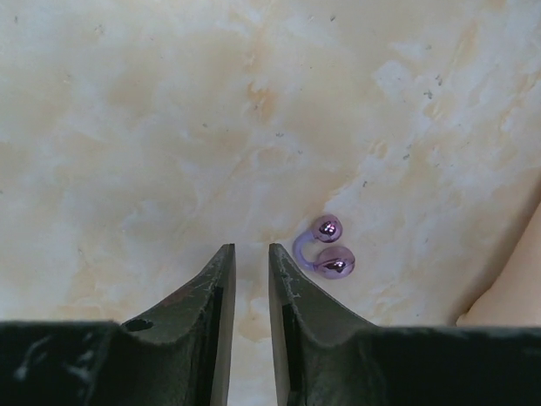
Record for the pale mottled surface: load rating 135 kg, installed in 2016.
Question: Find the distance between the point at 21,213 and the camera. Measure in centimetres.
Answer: about 14.5 cm

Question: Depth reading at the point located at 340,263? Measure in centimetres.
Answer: about 18.6 cm

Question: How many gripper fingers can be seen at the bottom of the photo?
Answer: Two gripper fingers can be seen.

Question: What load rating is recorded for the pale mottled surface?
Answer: Its recorded load rating is 135 kg.

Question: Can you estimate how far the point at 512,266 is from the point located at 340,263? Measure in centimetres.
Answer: about 9.1 cm

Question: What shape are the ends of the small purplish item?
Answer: They are round, like little balls.

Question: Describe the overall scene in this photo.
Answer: A black two-fingered gripper points toward a pale, cream-and-tan mottled surface. A small purplish item with shiny rounded ends lies near the tip of the right finger. Part of a smooth, beige or peach-coloured object shows at the right edge.

